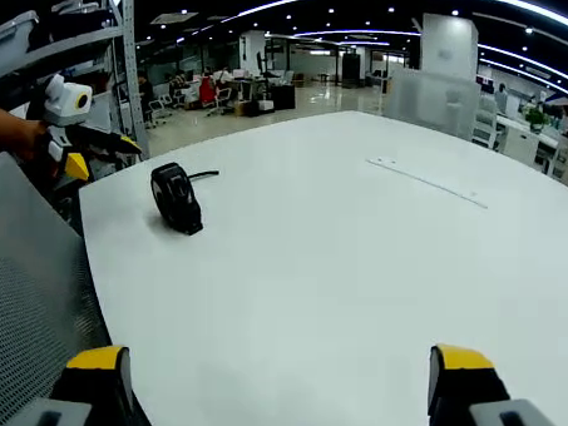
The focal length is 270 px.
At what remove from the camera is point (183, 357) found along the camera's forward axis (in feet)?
0.643

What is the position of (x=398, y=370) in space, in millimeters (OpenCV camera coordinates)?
(98, 133, 181)

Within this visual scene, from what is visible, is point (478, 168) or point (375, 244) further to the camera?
point (478, 168)

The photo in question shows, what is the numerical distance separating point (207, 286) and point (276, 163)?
0.366 m

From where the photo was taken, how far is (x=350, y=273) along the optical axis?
287 millimetres

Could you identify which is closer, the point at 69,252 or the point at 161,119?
the point at 69,252

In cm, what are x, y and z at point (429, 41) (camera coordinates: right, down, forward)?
(348.7, -417.4, 468.7)

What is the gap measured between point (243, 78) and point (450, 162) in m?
5.185

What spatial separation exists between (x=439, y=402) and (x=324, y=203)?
36.9 cm

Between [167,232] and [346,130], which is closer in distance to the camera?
[167,232]

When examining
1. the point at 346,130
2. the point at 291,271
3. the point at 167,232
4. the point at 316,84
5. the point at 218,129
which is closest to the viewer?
the point at 291,271

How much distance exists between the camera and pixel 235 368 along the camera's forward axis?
19.0 centimetres

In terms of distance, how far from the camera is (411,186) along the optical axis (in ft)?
1.575

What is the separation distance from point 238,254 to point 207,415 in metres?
0.195

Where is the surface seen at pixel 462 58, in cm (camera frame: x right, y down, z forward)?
(409.4, -363.8, 430.7)

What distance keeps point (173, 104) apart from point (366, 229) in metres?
6.372

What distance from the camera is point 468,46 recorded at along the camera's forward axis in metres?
4.061

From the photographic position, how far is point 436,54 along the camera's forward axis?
4.700 m

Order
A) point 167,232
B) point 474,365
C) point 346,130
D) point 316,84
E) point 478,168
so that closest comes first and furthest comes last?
point 474,365 < point 167,232 < point 478,168 < point 346,130 < point 316,84

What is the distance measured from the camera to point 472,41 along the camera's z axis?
12.879 ft

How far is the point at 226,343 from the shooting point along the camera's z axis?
8.33 inches

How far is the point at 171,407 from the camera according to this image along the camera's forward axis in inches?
6.03

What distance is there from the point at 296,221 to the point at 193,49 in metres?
7.076
